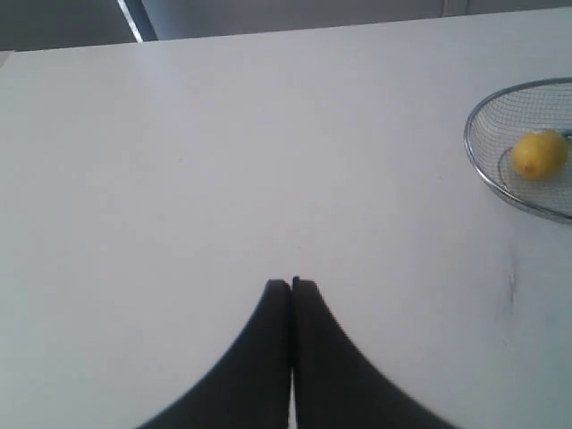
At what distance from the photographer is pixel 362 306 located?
0.49m

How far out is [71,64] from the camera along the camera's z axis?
819mm

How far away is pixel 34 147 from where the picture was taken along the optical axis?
70.3 cm

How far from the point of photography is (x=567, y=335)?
43.9 centimetres

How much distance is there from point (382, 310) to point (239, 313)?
0.522 feet

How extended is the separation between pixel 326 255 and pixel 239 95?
1.056ft

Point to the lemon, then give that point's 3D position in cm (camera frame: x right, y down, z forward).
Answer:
[538,155], at (28.4, -4.4, 49.8)

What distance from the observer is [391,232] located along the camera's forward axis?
53.4 cm

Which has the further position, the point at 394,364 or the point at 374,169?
the point at 374,169

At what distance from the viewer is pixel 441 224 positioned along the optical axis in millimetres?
532

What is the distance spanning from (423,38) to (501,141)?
0.25 metres

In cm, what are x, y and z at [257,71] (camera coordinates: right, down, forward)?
(-4.5, -20.6, 73.8)

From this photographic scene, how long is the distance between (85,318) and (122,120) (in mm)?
329

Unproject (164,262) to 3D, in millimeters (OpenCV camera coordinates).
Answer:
(-151, 85, 553)

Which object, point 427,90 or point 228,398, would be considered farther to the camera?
point 427,90

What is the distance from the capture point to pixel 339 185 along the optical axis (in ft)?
1.91

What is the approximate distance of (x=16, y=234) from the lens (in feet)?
1.99

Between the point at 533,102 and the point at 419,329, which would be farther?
the point at 533,102
